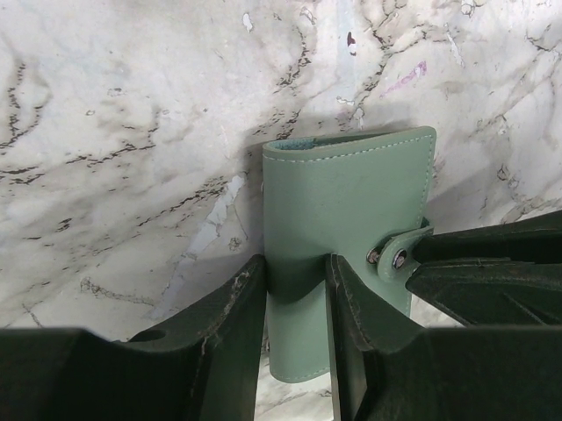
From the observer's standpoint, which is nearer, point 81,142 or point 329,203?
point 81,142

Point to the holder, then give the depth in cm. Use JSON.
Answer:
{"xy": [349, 202], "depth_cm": 13.8}

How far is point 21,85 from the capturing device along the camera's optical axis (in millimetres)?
98

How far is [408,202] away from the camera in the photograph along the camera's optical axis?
15.3 cm

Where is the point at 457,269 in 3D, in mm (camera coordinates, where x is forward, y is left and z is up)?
(141, -68, -23)

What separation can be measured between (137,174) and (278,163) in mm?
43

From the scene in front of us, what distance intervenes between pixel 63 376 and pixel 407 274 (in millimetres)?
156

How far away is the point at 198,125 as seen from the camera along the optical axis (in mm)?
121

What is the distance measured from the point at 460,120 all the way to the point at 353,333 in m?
0.144

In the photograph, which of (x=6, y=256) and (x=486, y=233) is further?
(x=486, y=233)

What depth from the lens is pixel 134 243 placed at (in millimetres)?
126

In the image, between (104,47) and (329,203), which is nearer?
(104,47)

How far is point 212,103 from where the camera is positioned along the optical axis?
4.73 inches

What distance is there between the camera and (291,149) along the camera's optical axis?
13.5 centimetres

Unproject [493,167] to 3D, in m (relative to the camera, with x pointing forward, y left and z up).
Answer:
(0.205, -0.121, 0.024)

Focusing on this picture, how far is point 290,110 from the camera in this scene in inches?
5.25

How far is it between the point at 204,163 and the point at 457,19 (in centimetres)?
12.0

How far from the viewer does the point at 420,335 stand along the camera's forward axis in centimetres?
3.5
